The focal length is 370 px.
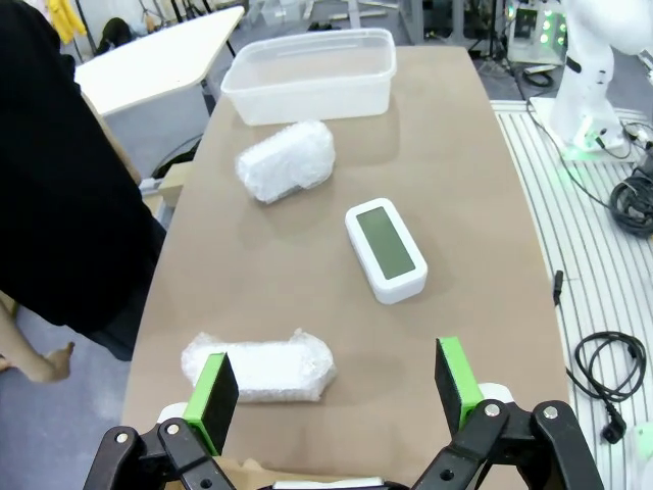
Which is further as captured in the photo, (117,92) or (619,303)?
(117,92)

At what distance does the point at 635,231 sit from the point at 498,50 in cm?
200.4

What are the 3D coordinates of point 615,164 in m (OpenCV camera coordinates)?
(0.687, -0.208, 0.690)

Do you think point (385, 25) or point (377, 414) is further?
point (385, 25)

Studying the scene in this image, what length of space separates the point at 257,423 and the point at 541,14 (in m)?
2.76

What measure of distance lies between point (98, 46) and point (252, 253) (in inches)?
169.99

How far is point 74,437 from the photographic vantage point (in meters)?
1.32

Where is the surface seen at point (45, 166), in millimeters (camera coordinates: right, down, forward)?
(-441, -130, 443)

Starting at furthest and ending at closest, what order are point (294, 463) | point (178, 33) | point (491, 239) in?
point (178, 33) → point (491, 239) → point (294, 463)

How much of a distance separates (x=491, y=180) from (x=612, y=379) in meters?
0.40

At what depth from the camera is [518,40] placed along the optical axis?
208.8 cm

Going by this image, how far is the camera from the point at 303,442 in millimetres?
395

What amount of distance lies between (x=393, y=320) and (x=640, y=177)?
2.296 feet

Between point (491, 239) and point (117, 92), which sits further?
point (117, 92)

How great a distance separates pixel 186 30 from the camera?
3.787 ft

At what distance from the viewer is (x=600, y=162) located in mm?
698

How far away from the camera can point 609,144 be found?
2.287 ft

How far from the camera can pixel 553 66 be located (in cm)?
205.9

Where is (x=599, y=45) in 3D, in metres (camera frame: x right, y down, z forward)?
(0.554, -0.424, 0.532)

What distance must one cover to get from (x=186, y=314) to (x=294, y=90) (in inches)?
16.48

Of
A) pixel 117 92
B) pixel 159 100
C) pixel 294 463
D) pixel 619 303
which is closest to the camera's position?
pixel 294 463

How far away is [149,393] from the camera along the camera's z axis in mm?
452

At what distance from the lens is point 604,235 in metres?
0.61
